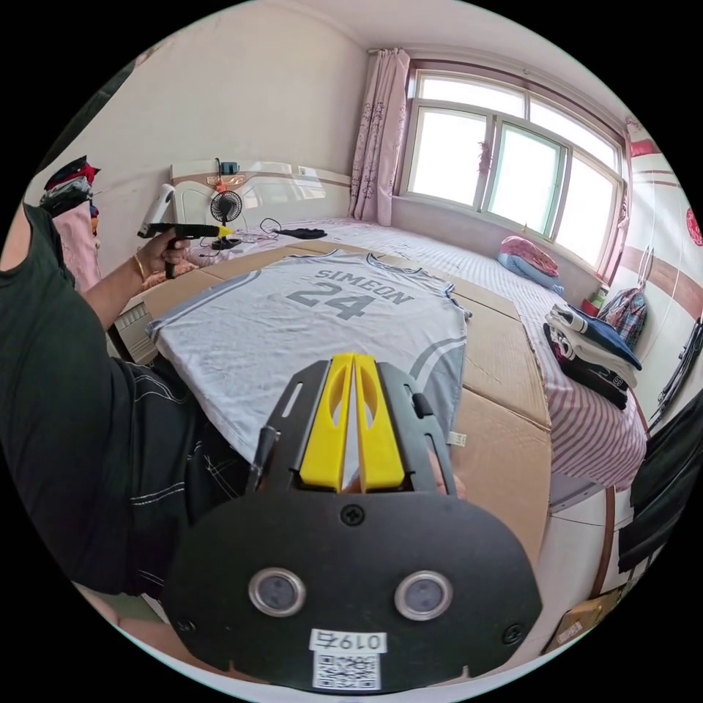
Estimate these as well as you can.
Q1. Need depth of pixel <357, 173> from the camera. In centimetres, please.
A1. About 184 cm.

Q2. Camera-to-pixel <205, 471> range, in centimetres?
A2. About 20 cm.

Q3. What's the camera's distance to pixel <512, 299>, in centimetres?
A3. About 80 cm.

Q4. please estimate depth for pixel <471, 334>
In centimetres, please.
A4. About 45 cm.

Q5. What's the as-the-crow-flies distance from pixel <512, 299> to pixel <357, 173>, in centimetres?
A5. About 225 cm.

